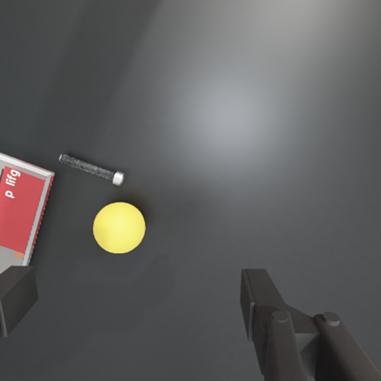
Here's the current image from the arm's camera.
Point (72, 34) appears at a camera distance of 9.6 in.
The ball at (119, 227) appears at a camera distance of 9.5 in.
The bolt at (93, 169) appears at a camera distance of 10.3 in.
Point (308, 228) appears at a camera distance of 11.2 in.
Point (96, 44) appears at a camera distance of 9.7 in.
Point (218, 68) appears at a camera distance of 9.8 in.
